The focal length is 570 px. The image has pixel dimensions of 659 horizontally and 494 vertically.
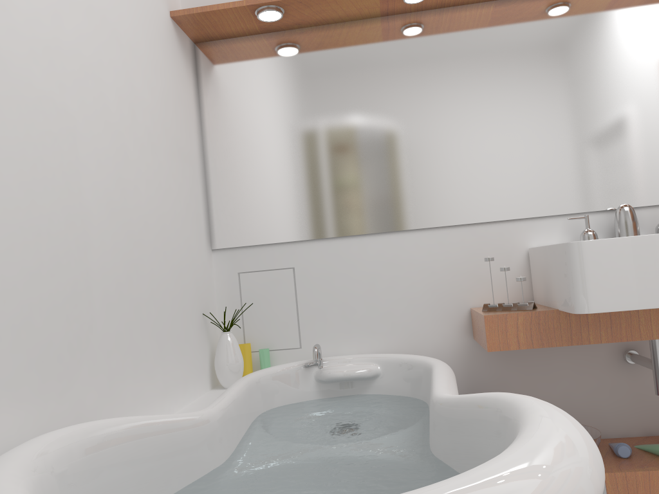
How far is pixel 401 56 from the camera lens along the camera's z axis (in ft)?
7.64

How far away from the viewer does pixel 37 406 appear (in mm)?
1178

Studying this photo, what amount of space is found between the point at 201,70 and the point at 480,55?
1.16 metres

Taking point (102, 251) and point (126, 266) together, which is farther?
point (126, 266)

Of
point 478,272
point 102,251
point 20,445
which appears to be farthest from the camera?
point 478,272

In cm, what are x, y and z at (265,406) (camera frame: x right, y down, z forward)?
(-22, 56, 200)

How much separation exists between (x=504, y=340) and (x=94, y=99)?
1455 mm

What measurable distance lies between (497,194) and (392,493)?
1.42m

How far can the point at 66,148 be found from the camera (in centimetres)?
138

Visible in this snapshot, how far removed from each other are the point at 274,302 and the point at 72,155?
114 cm

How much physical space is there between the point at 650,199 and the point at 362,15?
1.34 m

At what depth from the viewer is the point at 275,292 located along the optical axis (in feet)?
7.76

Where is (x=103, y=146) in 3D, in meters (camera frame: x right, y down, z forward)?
(-0.62, -0.27, 1.56)

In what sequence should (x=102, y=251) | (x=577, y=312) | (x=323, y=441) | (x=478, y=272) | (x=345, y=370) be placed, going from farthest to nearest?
(x=478, y=272), (x=345, y=370), (x=577, y=312), (x=323, y=441), (x=102, y=251)

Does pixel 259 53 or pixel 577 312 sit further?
pixel 259 53

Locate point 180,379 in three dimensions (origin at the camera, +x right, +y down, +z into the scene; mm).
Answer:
(-505, 450, 1934)

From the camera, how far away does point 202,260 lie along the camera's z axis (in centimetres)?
227

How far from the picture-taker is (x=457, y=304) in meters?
2.28

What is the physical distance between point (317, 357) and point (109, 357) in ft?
2.73

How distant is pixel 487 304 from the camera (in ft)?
6.82

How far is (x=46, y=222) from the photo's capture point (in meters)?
1.27

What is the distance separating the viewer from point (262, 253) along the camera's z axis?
238 centimetres

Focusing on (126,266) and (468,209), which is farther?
(468,209)
